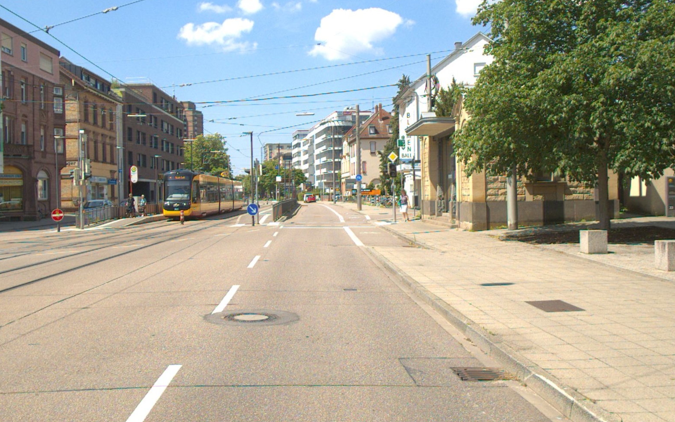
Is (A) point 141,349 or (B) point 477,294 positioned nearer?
(A) point 141,349

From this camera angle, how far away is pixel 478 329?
25.5 ft

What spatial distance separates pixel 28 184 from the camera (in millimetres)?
52146

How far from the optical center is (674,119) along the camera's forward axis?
1657 centimetres

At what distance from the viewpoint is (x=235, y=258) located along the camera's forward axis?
17575mm

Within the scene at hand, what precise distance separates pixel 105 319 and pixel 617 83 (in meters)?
14.1

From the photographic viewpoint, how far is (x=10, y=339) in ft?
25.6

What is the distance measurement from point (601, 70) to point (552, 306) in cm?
1020

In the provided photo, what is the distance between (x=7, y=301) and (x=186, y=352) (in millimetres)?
5359

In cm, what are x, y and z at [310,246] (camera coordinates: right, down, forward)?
(-85, 104, 2152)

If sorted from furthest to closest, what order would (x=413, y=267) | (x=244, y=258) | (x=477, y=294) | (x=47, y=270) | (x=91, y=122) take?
(x=91, y=122) > (x=244, y=258) > (x=47, y=270) > (x=413, y=267) > (x=477, y=294)

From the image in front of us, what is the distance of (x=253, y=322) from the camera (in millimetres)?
8593

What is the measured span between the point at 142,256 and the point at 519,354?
14.3m

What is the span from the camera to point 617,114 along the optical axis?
57.8 ft

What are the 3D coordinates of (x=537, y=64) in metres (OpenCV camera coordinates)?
(5.60, -3.90, 19.58)

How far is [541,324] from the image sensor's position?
25.9ft

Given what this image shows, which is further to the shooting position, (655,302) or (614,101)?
(614,101)

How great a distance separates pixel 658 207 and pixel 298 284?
20232 millimetres

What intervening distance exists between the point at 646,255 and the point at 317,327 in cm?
969

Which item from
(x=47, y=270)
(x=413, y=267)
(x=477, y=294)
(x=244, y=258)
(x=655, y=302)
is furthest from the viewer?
(x=244, y=258)

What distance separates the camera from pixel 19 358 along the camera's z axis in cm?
684

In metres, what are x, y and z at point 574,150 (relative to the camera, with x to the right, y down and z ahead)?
(6.13, -1.49, 18.21)

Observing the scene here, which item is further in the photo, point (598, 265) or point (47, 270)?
point (47, 270)
